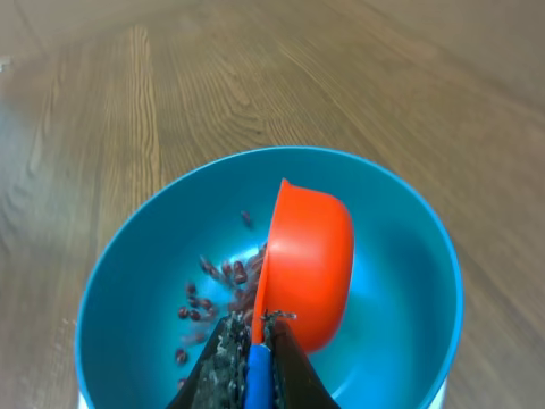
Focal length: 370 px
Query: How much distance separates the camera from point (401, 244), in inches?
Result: 7.5 in
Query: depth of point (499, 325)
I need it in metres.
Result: 0.227 m
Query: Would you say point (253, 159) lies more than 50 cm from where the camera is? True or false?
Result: false
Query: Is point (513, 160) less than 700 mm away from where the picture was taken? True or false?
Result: true
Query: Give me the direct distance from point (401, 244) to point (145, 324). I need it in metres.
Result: 0.143 m
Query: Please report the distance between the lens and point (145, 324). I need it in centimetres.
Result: 20.0 cm
